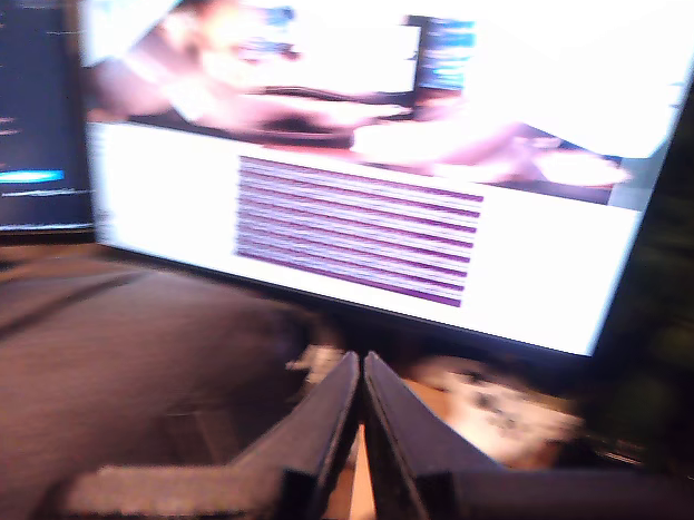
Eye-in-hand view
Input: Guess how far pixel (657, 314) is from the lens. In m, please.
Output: Roughly 0.444 meters
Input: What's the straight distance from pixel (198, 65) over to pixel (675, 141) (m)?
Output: Roughly 0.411 meters
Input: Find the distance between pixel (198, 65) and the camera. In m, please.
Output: Roughly 0.479 meters
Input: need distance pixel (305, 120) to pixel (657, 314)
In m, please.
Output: Roughly 0.359 meters
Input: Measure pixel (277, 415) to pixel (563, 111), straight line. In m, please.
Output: Roughly 0.332 meters
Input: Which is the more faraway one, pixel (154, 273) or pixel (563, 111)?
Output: Pixel (154, 273)
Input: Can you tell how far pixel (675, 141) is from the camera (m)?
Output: Roughly 0.379 meters
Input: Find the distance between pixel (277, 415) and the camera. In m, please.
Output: Roughly 0.415 meters
